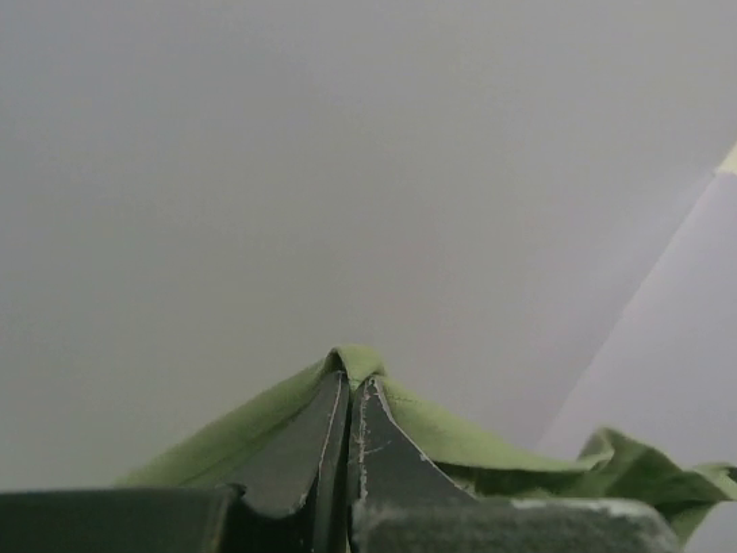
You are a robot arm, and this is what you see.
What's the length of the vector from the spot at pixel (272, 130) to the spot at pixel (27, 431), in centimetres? It's about 33.9 centimetres.
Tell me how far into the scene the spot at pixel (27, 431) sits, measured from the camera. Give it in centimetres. 45.9 centimetres from the camera.
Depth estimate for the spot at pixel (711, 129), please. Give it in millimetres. Approximately 810 millimetres.
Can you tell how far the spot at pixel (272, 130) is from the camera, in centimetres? 46.1 centimetres or so.
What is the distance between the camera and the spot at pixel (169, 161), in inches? It's roughly 16.9 inches from the lens.
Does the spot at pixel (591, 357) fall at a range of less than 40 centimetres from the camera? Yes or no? No
